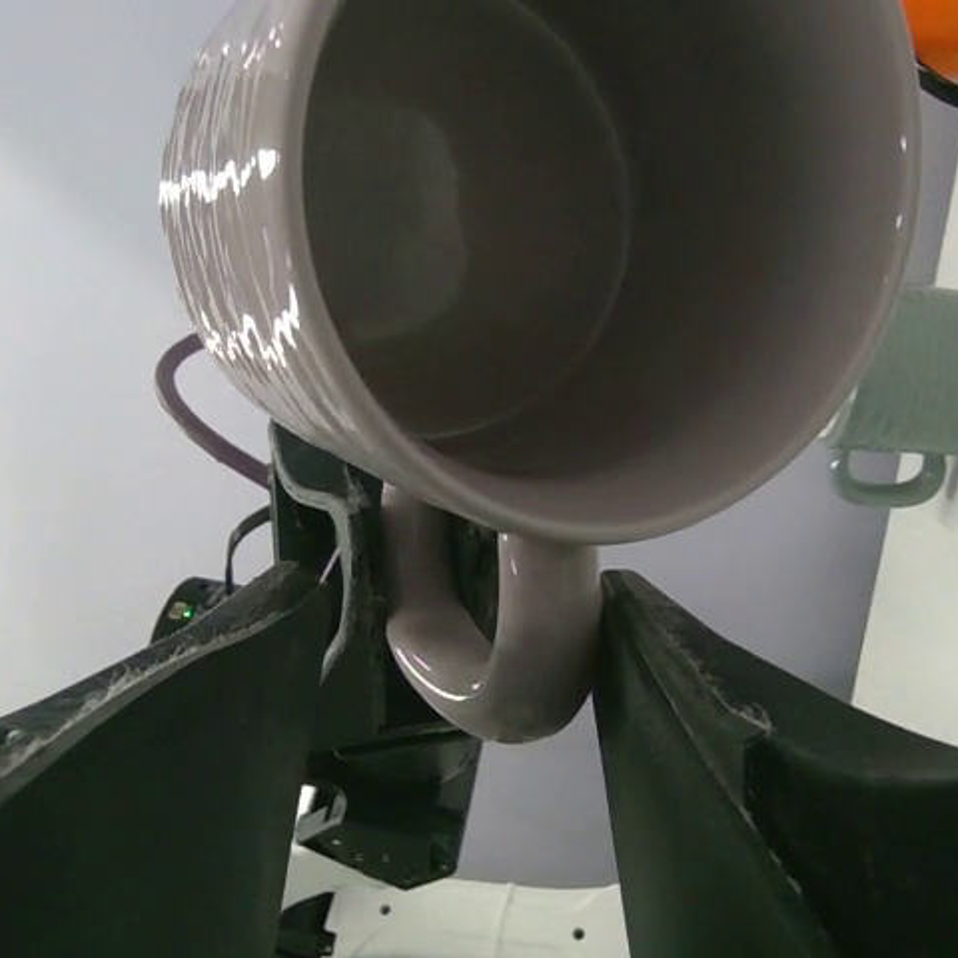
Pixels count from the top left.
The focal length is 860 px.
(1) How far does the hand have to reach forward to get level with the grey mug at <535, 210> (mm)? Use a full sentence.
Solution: Moving straight along its axis, the tool tip reaches the level of the grey mug at <535, 210> after 62 millimeters.
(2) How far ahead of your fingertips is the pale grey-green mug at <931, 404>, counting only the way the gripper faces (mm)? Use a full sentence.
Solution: To be level with the pale grey-green mug at <931, 404>, the gripper must still advance 242 millimeters.
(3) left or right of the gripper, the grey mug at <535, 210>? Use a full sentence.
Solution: To center on the grey mug at <535, 210>, the arm must translate right.
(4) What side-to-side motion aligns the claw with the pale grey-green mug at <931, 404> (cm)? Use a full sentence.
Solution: Measured sideways from the fingers, the position of the pale grey-green mug at <931, 404> is 24.9 centimeters right.
